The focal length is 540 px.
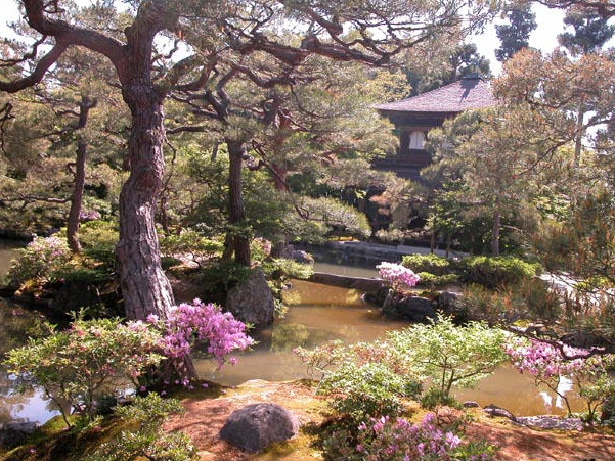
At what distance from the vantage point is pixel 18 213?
13199mm

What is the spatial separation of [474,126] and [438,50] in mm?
9365

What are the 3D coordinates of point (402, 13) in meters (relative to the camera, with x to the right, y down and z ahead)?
(0.76, -1.73, 4.22)

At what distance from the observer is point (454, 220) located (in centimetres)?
1368

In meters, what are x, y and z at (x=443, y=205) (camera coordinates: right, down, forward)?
(3.60, -0.65, 14.14)

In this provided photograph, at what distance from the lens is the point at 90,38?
4765 millimetres

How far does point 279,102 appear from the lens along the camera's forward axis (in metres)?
7.72

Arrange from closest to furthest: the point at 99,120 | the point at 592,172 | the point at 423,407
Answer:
the point at 423,407 → the point at 592,172 → the point at 99,120

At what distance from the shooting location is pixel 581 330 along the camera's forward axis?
2611mm

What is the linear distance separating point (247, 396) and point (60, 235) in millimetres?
8379

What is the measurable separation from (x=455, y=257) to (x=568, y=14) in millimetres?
9379

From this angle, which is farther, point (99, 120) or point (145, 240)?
point (99, 120)

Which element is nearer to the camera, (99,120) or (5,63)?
(5,63)

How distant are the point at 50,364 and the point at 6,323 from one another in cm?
562

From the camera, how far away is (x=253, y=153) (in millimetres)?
11330

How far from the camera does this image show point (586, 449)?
336 cm

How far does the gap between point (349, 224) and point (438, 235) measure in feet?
25.6

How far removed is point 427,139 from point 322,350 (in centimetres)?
1453

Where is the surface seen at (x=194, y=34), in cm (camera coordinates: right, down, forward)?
(-89, -156, 423)

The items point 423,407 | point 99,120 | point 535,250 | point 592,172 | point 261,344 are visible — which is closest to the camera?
point 535,250

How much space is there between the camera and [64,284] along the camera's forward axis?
28.1 feet

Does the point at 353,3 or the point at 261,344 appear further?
the point at 261,344

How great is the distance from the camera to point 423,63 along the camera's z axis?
5.00 m
